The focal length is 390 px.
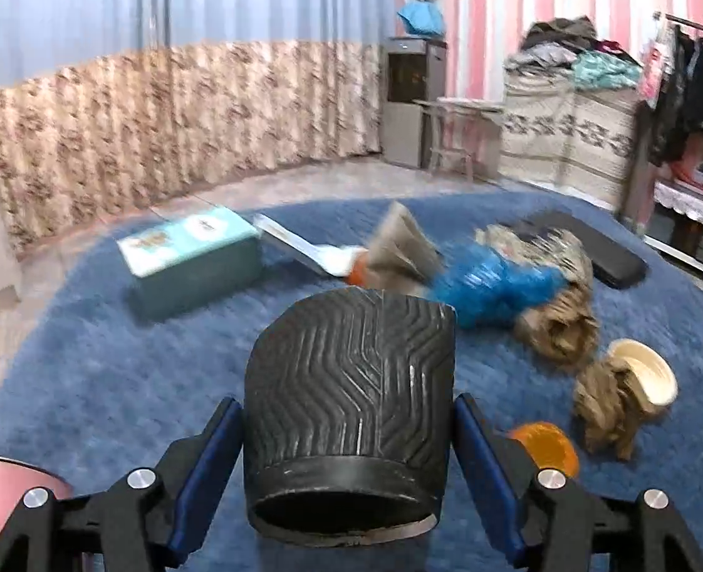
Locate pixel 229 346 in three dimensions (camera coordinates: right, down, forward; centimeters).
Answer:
(-8.5, 4.2, 25.8)

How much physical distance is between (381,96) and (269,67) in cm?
97.4

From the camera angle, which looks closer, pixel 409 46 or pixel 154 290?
pixel 154 290

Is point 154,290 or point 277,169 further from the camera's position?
point 277,169

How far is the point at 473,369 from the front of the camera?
24.4cm

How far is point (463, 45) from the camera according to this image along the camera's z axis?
2433 millimetres

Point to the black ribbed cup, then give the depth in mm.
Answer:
(351,403), 97 mm

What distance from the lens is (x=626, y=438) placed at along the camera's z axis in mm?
171

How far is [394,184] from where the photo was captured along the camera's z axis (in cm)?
242.8

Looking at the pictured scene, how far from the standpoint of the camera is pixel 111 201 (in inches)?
75.07

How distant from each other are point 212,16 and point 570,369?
8.343ft

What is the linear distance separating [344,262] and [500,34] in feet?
9.125

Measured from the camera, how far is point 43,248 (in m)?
1.646

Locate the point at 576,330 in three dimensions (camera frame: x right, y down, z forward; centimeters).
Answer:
(15.4, 2.9, 23.2)

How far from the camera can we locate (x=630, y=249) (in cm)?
40.5

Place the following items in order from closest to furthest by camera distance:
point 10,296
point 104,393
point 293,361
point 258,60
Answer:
point 293,361
point 104,393
point 10,296
point 258,60

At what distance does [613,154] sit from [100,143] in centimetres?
277.5

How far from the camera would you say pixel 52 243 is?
1.695 meters
